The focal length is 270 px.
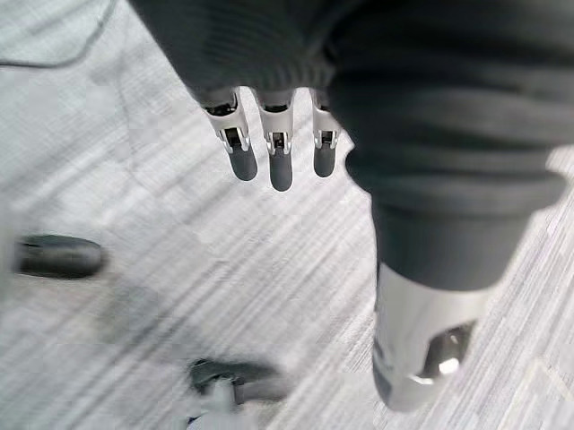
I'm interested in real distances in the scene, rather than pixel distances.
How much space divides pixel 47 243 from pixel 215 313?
11.72 inches

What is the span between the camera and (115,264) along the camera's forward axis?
1.554 feet

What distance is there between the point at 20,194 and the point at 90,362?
29.7 cm

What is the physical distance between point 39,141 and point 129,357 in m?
0.398

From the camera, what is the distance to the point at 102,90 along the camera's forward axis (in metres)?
0.496

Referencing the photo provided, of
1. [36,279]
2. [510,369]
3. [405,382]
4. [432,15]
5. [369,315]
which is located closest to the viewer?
[432,15]

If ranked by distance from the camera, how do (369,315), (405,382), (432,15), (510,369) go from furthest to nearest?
(510,369)
(369,315)
(405,382)
(432,15)

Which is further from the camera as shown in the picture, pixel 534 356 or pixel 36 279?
pixel 534 356

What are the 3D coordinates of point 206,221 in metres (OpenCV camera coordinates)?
(-0.173, -0.001, 0.533)

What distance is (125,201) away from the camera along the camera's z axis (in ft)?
1.608

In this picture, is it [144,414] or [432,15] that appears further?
[144,414]

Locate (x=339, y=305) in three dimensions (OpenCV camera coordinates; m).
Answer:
(0.104, 0.194, 0.619)

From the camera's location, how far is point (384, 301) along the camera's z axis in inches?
2.47

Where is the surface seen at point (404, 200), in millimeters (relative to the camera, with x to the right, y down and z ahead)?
(20, -4, 47)

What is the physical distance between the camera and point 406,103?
42 millimetres

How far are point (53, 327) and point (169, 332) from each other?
0.573ft

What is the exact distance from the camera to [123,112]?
505mm

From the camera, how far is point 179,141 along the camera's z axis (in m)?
0.534

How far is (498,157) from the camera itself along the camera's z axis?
0.049 metres

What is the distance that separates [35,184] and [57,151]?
0.064 meters

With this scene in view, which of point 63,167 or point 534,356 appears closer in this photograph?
point 63,167

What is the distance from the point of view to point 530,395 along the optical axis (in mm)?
898

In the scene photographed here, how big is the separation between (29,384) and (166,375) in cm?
19.8
